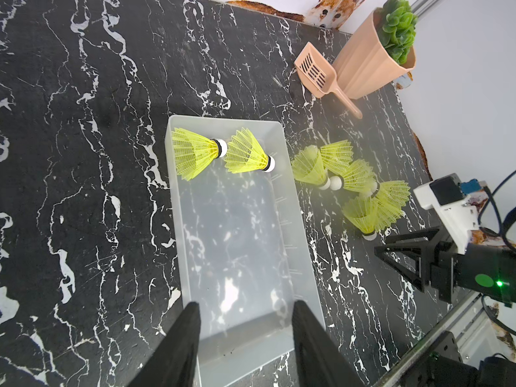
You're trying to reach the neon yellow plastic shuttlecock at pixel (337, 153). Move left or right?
right
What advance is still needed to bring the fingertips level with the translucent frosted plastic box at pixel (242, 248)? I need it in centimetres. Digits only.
18.8
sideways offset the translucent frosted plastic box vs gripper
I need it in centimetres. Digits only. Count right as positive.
-0.7
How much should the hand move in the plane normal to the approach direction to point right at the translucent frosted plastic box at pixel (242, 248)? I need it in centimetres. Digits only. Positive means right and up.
(-0.7, -13.1)
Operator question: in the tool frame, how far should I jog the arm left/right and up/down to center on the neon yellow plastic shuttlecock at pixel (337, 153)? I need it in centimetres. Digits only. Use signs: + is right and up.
(16.6, -3.6)
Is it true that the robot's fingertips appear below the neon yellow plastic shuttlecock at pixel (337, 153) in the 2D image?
yes
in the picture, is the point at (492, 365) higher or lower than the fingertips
lower
